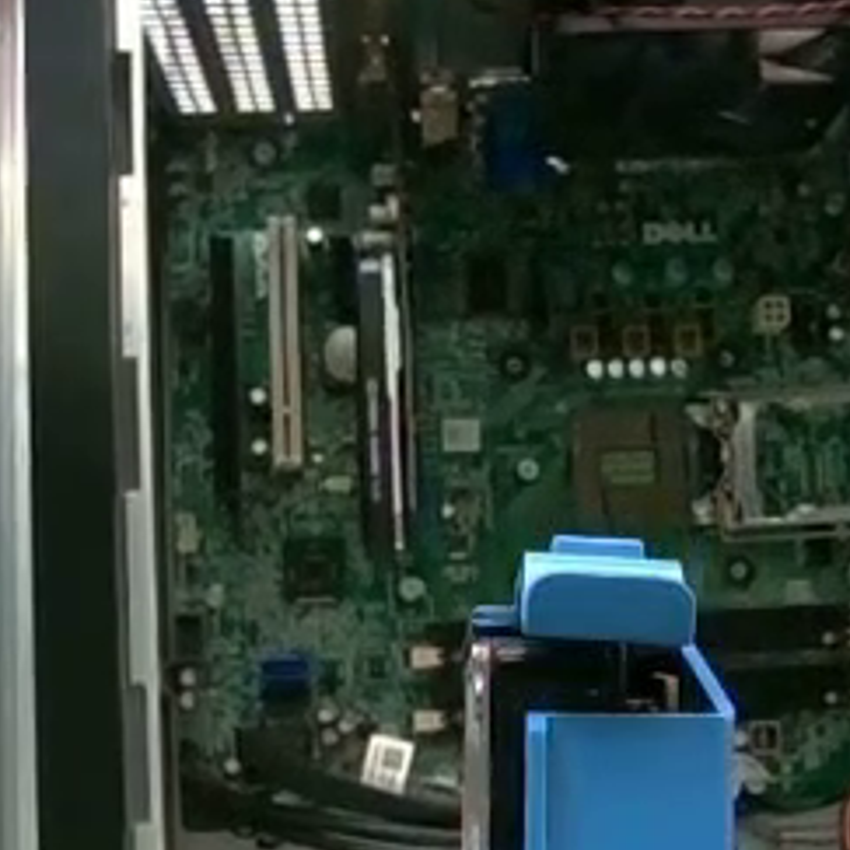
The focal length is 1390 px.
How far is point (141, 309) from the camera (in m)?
0.33
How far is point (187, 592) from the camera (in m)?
0.47
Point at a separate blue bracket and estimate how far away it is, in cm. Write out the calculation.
Position in the image: (627, 792)
Edge pixels: (525, 762), (728, 758)
Apparent span = sqrt((728 - 525)^2 + (762 - 758)^2) = 203 px
True span: about 2.0 cm
Distance from the camera = focal length * true span / apparent span = 1390 * 2.0 / 203 = 13.7 cm
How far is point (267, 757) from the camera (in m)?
0.40
